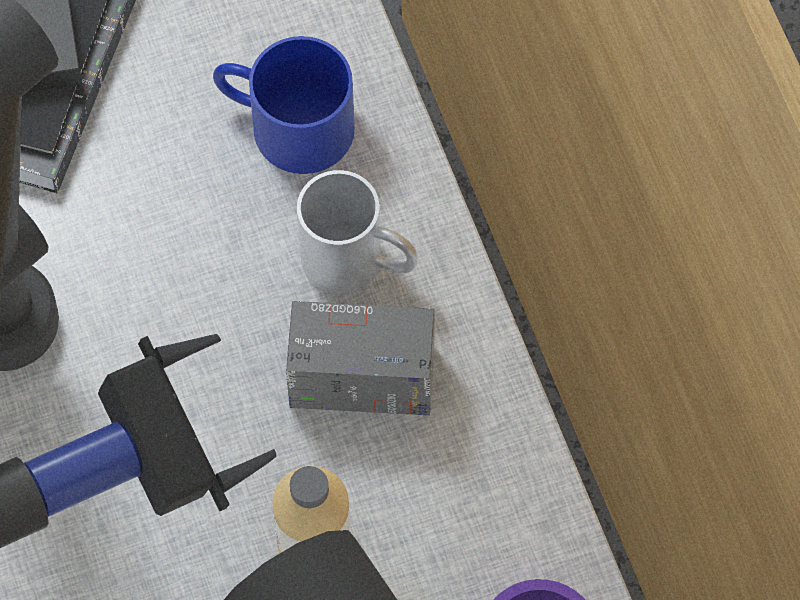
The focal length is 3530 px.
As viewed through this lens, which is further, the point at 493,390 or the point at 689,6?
the point at 493,390

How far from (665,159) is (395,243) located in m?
0.230

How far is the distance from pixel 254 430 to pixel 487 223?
0.877m

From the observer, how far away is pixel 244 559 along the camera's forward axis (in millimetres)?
2826

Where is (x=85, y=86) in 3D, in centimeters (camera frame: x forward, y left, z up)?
(297.5, 26.5, 18.0)

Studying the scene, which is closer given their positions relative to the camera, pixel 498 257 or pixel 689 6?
pixel 689 6

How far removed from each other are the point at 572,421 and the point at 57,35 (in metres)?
0.869

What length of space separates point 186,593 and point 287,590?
0.647 metres

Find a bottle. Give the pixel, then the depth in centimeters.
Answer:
(309, 505), 272.3 centimeters

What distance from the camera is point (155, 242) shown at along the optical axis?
9.660 ft

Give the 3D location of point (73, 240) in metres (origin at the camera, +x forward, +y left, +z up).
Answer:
(2.946, 0.273, 0.050)

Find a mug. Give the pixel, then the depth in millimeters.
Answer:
(297, 103), 2993 millimeters

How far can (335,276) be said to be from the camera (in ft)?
9.486

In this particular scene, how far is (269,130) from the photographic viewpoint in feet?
9.570

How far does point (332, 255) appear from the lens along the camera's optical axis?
2855mm

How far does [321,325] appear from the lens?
282.9cm

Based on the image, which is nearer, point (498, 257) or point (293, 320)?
point (293, 320)

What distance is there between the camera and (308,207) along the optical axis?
9.475ft

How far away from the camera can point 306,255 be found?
2.887 m
